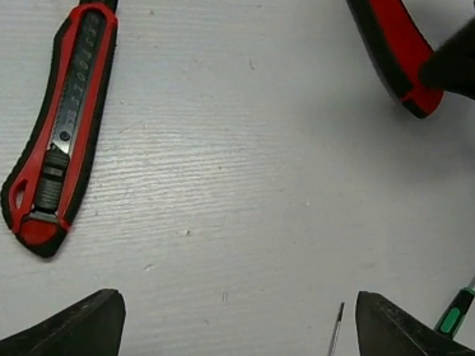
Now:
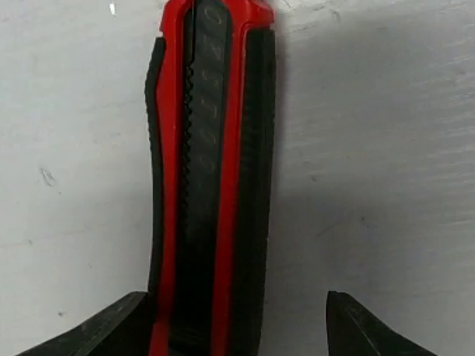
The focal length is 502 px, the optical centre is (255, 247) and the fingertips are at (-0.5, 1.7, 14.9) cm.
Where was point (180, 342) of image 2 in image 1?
[47, 173]
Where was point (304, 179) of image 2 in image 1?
[117, 103]
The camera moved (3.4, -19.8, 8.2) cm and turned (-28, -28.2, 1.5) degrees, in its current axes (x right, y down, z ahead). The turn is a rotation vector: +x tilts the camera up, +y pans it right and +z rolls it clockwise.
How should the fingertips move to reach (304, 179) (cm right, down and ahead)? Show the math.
In image 1: (117, 103)
Lens distortion: small
Without the rotation = (117, 103) rotated by (28, 28.2, -1.5) degrees = (363, -234)
Disparity in y = -234 - 179 = -413 px
Pixels from centre = -234 - 247 = -481 px
Depth = (focal length * move down - pixels from centre * move ahead) / disparity = (502 * (-19.8) - (-481) * 8.2) / (-413) = (-9939.6 - (-3944.2)) / (-413) = -5995.4 / (-413) = 14.5 cm
Right of the camera = (x - centre x) * depth / focal length = (304 - 255) * 14.5 / 502 = 1.4 cm
Down from the camera = (y - centre y) * depth / focal length = (179 - 247) * 14.5 / 502 = -2.0 cm
From the fingertips = (right, down, depth) - fingertips = (1.4, -2.0, 14.5) - (-0.5, 1.7, 14.9) = (1.9, -3.7, -0.4) cm
Between the fingers? no
